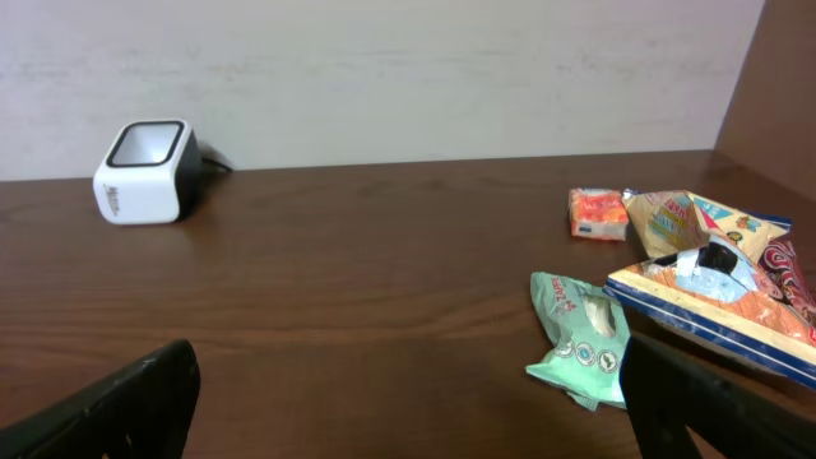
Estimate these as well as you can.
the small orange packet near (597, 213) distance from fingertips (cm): 40
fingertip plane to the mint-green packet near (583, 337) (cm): 15
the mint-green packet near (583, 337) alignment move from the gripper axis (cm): right: 12, down: 11
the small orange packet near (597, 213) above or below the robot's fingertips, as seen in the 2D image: above
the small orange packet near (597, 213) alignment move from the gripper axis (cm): right: 20, down: 10
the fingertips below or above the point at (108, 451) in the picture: above
